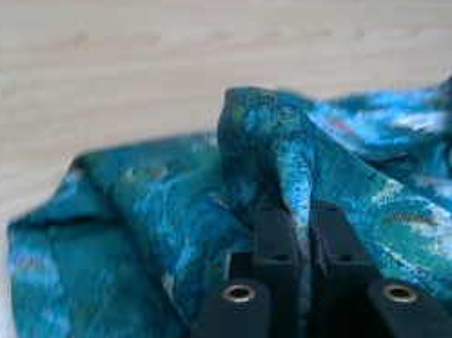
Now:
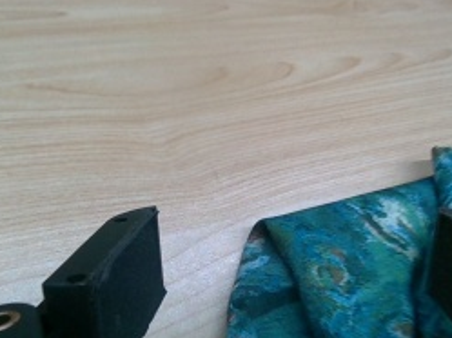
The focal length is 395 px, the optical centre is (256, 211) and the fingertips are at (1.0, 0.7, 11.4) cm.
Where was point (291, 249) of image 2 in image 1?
[105, 166]
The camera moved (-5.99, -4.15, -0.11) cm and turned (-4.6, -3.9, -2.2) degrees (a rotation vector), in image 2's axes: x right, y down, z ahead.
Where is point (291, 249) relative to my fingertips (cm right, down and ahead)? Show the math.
In image 1: (105, 166)
Lens distortion: small
With the camera's turn undone = (105, 166) rotated by (4.6, 3.9, 2.2) degrees = (136, 130)
Parallax in x = 136 - 291 = -155 px
Pixels from centre = 136 - 256 = -120 px
Depth = (focal length * move right - pixels from centre * move ahead) / parallax = (395 * (-5.99) - (-120) * (-0.11)) / (-155) = (-2366.05 - 13.2) / (-155) = -2379.25 / (-155) = 15.3 cm
Right of the camera = (x - centre x) * depth / focal length = (291 - 256) * 15.3 / 395 = 1.4 cm
Down from the camera = (y - centre y) * depth / focal length = (249 - 211) * 15.3 / 395 = 1.5 cm
Offset = (right, down, depth) - fingertips = (1.4, 1.5, 15.3) - (1.0, 0.7, 11.4) = (0.4, 0.8, 3.9) cm
Is that point where the fingertips would close? no
